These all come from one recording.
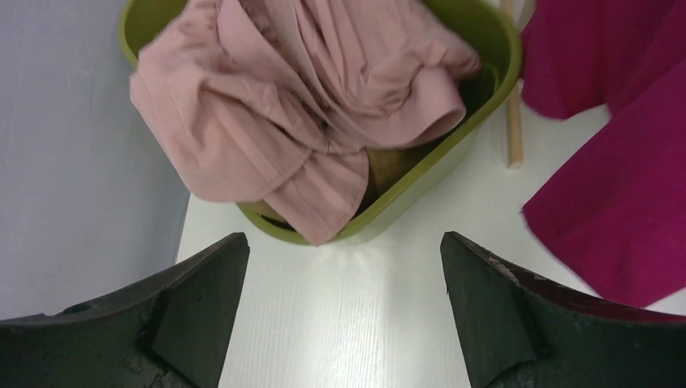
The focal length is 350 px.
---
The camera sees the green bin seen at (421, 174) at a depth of 0.265 m.
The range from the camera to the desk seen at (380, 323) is 0.398 m.
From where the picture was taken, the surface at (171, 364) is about 0.084 m away.
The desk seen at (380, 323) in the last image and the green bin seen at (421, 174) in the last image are 0.211 m apart.
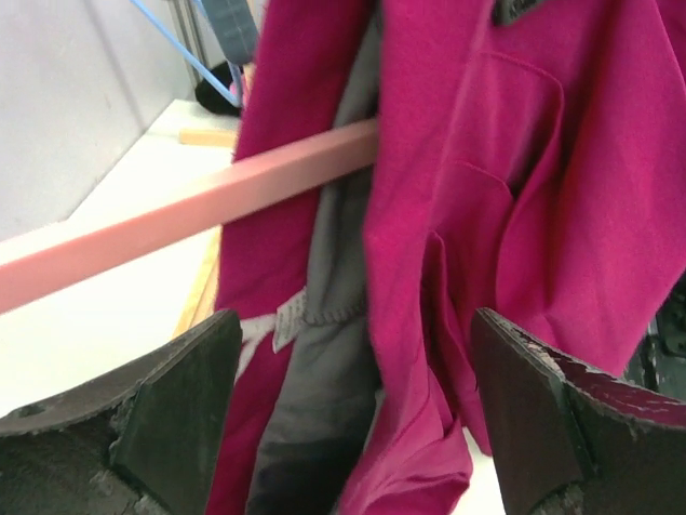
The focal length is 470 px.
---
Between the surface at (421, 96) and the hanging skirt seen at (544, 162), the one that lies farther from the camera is the hanging skirt seen at (544, 162).
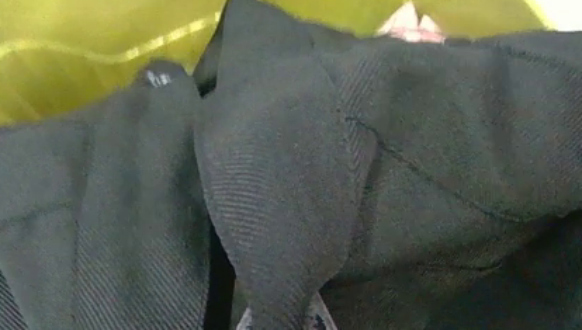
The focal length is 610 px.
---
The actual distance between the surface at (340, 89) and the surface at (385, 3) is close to 0.272 m.
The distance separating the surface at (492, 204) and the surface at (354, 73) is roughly 0.048 m.
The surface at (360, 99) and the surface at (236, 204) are 0.046 m apart.
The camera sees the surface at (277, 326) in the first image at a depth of 0.418 m.
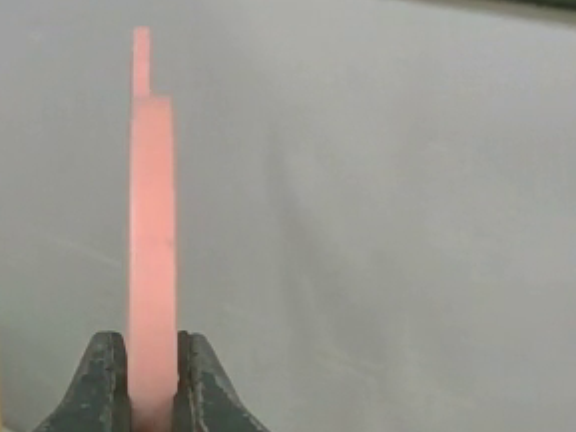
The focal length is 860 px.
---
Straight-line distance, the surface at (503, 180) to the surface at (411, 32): 0.089 m.
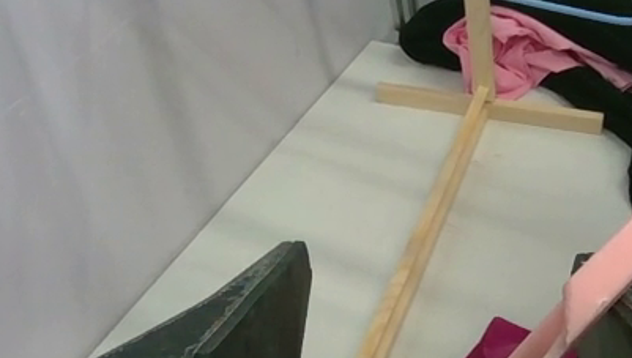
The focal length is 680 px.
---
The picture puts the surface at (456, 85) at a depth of 0.822 m.
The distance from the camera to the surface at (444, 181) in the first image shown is 0.433 m.
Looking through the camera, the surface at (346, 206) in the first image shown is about 0.264 m away.
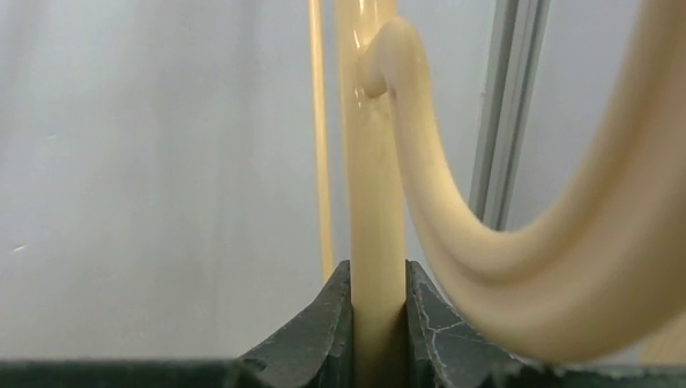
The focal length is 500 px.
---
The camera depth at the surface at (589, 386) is 0.031 m.
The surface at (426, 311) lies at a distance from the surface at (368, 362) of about 0.018 m.
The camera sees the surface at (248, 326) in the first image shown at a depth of 0.424 m.
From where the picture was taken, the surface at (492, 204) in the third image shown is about 0.154 m away.
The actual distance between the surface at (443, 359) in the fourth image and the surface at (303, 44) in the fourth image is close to 0.204 m.
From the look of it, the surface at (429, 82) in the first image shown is 0.239 m from the camera.
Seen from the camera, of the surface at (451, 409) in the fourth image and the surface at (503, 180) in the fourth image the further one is the surface at (451, 409) in the fourth image.
